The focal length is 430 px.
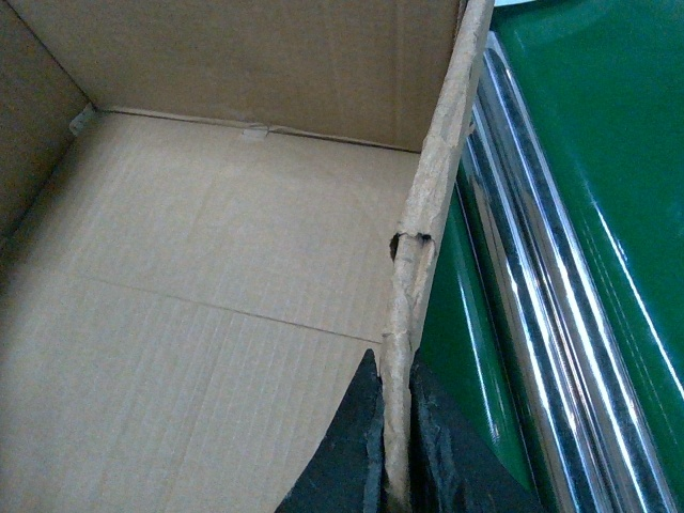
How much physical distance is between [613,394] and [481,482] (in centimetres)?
26.1

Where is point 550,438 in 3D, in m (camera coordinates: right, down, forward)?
(0.126, 0.109, 0.263)

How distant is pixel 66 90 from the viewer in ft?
1.101

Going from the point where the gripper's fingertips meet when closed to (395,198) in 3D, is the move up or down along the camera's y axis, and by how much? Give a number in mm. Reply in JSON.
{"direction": "up", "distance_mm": 69}

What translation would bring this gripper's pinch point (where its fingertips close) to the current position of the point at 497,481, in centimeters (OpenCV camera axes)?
(1.4, 1.0, -3.7)

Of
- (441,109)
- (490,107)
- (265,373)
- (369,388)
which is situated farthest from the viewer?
(490,107)

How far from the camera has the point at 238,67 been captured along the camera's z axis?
0.938ft

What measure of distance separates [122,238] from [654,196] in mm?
408

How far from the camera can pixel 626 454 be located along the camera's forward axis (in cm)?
25.6

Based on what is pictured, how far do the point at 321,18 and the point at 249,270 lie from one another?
0.160 m

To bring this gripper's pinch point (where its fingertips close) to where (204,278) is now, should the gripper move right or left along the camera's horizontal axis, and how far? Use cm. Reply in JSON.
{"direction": "left", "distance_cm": 10.6}

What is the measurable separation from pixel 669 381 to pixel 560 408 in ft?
0.245

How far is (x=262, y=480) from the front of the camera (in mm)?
233

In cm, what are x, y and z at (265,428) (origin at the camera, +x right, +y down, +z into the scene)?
(-4.7, 9.5, 24.4)

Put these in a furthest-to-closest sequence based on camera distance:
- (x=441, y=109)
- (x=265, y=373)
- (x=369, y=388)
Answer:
(x=265, y=373), (x=441, y=109), (x=369, y=388)

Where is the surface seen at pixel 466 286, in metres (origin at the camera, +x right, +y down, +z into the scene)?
(0.084, 0.017, 0.305)

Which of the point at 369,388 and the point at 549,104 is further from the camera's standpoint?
the point at 549,104

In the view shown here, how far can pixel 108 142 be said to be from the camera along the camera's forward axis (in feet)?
1.152

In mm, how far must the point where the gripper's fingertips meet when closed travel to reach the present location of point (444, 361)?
190

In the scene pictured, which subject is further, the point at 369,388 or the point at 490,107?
the point at 490,107

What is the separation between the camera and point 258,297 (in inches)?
11.03

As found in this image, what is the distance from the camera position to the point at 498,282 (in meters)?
0.307

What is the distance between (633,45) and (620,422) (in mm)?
355

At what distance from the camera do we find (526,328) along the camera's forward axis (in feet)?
0.958

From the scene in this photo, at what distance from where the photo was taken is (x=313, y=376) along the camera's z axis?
255mm

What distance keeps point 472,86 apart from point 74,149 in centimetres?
34.8

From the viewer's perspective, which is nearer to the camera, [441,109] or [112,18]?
[441,109]
